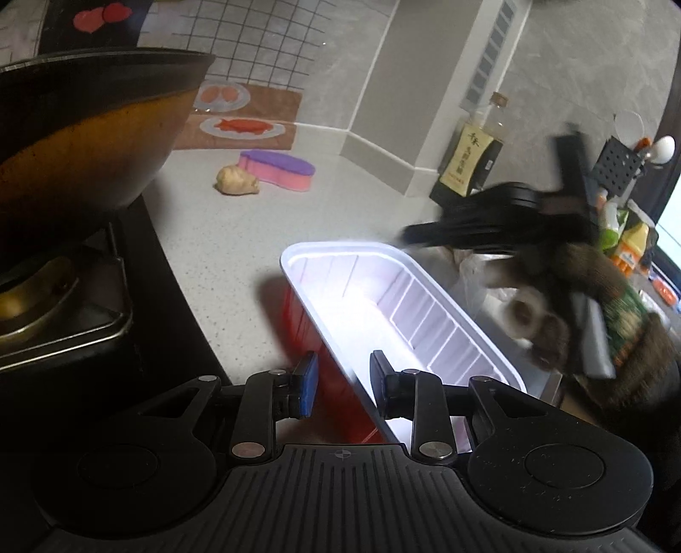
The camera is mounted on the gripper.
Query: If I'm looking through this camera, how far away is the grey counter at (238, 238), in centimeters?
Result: About 29.4 centimeters.
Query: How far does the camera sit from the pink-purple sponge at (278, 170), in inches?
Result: Its depth is about 16.4 inches.
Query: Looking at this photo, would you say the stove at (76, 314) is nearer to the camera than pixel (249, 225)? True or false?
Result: True
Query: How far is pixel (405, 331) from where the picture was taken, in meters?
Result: The depth is 0.237 meters.
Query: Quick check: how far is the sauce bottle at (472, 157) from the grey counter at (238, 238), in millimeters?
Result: Around 466 millimeters.
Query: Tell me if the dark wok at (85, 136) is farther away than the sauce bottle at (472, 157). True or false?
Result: False
